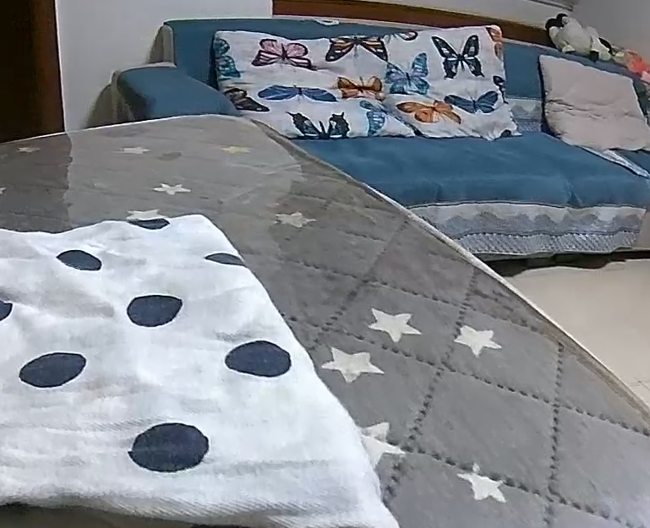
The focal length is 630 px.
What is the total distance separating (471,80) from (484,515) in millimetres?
2392

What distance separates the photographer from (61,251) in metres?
0.256

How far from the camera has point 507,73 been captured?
252.8 cm

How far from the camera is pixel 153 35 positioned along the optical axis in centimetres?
210.1

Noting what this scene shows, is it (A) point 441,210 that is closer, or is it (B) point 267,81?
(A) point 441,210

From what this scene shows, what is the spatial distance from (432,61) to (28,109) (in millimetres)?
1520

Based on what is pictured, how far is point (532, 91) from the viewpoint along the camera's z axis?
259.5 cm

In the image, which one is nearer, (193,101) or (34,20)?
(193,101)

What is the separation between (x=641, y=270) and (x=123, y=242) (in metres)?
2.413

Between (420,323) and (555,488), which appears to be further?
(420,323)

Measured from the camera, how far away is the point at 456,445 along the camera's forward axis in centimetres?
20.8

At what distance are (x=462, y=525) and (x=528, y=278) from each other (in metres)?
1.979

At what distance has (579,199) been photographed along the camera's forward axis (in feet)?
6.592

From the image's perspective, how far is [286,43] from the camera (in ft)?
6.857

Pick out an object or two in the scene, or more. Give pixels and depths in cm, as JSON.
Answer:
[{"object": "blue sofa", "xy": [478, 162], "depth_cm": 193.8}, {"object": "round grey starred table", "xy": [504, 416], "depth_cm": 22.6}]

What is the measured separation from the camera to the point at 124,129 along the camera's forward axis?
0.603 m

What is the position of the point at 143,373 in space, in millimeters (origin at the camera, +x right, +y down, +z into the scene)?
(-54, 32, 180)

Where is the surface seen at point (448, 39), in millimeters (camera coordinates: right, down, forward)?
(494, -887, 2318)
